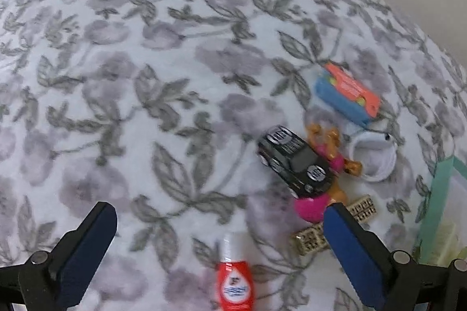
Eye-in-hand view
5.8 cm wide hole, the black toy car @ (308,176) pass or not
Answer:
Yes
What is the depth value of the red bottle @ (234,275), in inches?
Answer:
Approx. 6.5 in
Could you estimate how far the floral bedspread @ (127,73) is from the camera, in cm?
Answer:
Approx. 24.8 cm
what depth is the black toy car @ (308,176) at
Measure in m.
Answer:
Approx. 0.170 m
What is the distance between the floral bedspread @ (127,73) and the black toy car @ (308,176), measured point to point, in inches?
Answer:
Approx. 8.0 in
